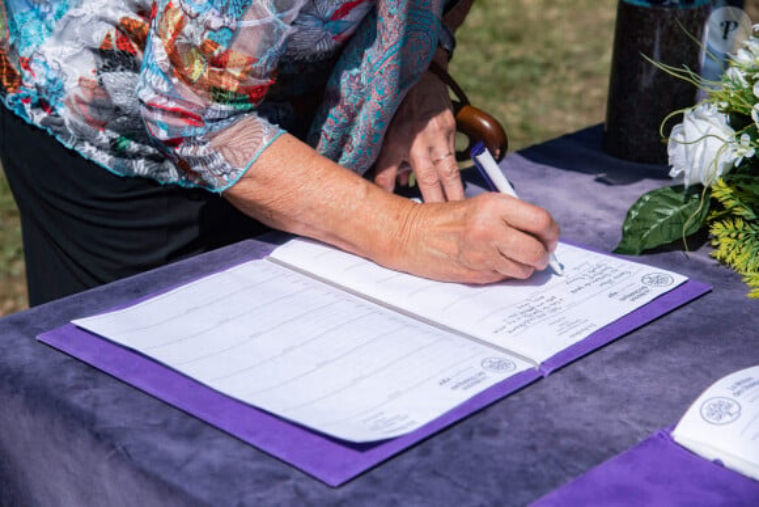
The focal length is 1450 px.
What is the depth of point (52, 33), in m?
1.303
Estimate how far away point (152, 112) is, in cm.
119.8
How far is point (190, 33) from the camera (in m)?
1.149
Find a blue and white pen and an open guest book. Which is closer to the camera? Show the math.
Blue and white pen: pixel (501, 185), depth ≈ 126.2 cm
Open guest book: pixel (359, 343), depth ≈ 108.8 cm
Comparison: 108.8 < 126.2
Closer to the camera: open guest book
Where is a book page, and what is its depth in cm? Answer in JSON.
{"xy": [309, 351], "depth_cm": 107.6}
